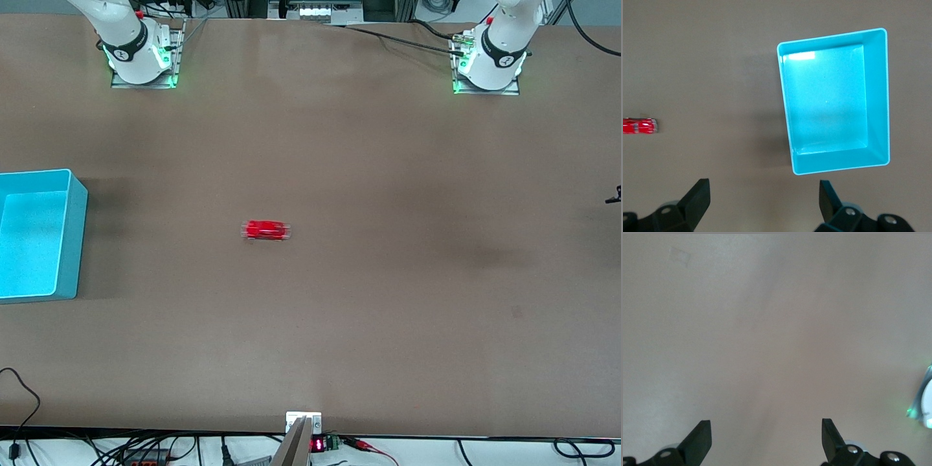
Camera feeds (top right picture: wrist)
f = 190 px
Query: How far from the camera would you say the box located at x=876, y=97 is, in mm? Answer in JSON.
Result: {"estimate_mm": 467}
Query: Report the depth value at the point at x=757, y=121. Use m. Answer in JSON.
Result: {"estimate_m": 0.545}
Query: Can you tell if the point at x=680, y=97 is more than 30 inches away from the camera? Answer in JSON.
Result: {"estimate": false}
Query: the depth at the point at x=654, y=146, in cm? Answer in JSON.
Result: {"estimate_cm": 57.0}
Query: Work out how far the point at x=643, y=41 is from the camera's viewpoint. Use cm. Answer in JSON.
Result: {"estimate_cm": 51.3}
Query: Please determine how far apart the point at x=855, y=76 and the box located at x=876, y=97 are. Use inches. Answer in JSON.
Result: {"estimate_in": 3.2}
